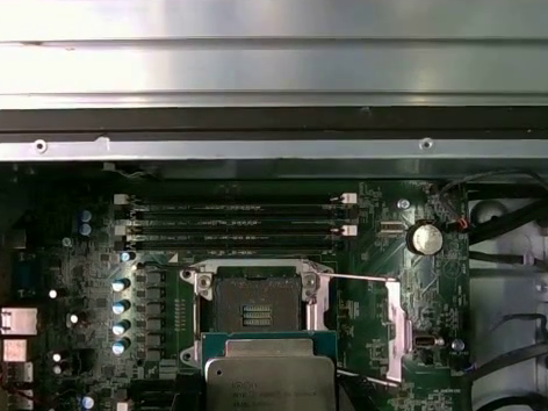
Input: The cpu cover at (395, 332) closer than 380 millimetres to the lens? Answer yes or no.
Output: Yes
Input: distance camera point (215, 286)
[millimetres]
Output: 305 millimetres, roughly.
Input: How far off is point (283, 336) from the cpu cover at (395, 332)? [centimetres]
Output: Approximately 11.9 centimetres.
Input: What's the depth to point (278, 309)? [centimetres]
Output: Its depth is about 30.5 centimetres.
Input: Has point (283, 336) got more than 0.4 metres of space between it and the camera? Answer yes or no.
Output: No
